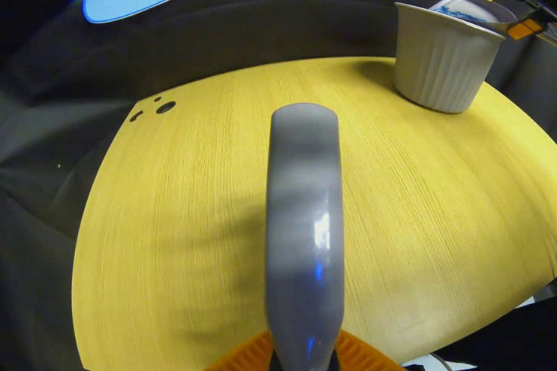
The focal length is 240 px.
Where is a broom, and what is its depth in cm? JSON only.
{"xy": [305, 232], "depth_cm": 11.0}
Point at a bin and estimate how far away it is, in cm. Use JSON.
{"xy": [441, 58], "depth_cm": 28.4}
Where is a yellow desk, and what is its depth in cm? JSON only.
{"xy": [427, 232], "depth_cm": 27.7}
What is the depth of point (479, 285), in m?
0.236
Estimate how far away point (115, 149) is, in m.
0.424
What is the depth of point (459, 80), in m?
0.310
